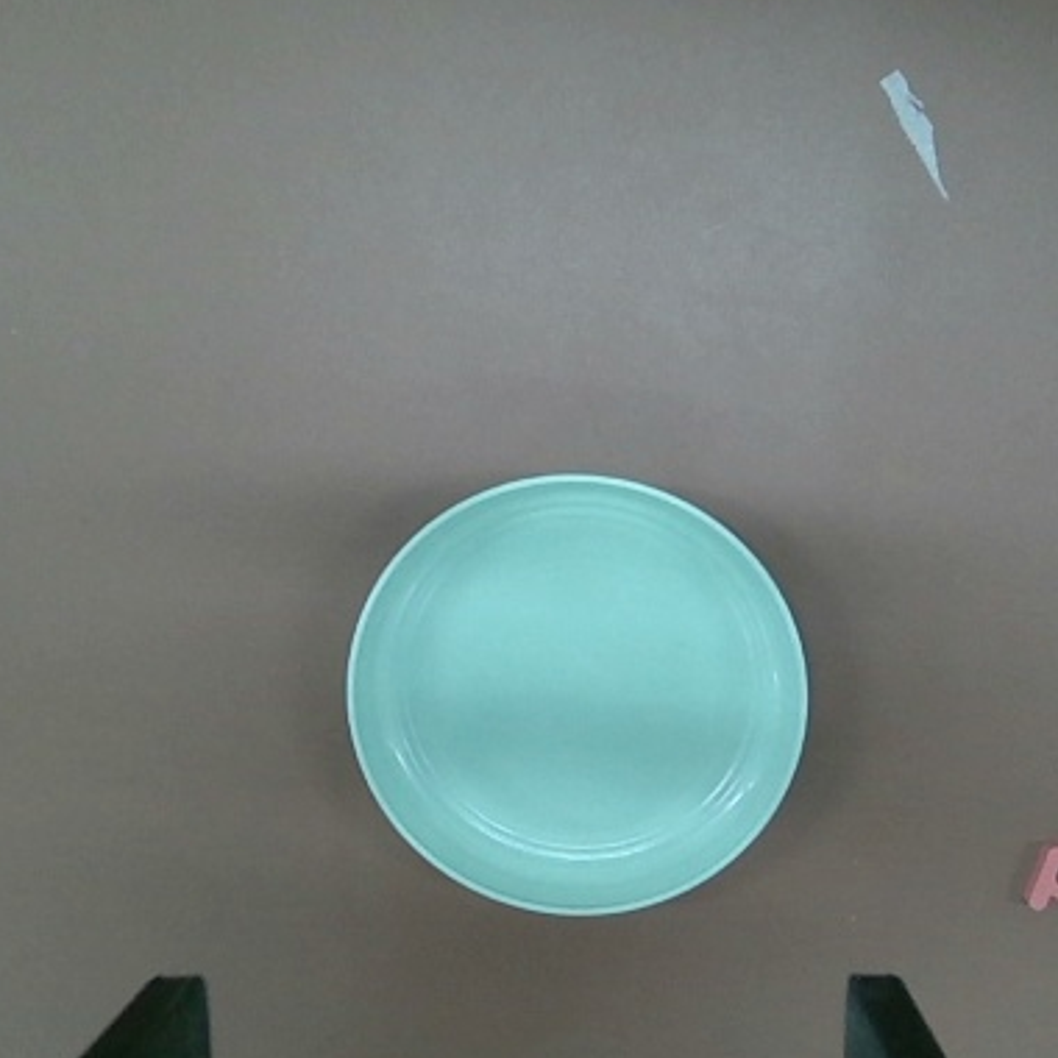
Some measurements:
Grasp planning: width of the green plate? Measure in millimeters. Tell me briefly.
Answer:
197 mm wide.
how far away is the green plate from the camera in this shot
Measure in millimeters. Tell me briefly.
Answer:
About 482 mm from the camera.
